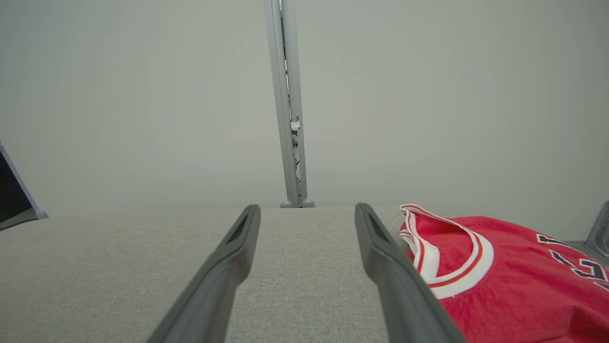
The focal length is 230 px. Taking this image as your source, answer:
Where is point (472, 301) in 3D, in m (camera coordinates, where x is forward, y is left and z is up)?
(0.195, -0.143, -0.097)

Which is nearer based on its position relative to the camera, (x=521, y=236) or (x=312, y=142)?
(x=521, y=236)

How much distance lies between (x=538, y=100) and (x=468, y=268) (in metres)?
0.669

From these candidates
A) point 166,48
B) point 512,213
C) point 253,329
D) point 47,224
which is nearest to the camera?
point 253,329

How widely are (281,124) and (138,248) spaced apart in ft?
1.529

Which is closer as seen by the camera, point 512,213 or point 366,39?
point 366,39

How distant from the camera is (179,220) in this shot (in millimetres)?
454

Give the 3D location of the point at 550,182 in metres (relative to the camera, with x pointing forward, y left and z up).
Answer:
(0.670, -0.733, 0.017)

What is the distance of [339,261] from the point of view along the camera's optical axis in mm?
308

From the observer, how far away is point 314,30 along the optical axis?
1.932 ft

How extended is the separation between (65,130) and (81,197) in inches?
9.53

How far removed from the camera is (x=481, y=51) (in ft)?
1.858

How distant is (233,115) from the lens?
26.73 inches

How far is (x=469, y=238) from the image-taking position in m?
0.253

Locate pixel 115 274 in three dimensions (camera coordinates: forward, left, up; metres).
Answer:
(0.314, 0.259, -0.118)

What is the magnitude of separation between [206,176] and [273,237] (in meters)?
0.486

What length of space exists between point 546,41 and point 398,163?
17.83 inches

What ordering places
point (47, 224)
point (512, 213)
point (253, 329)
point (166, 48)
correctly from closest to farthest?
point (253, 329) → point (47, 224) → point (166, 48) → point (512, 213)

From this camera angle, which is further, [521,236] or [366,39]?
[366,39]

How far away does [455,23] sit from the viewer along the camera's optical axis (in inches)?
21.70

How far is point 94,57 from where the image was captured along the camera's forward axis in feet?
2.093

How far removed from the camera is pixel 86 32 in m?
0.613

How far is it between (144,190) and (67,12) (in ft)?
1.745
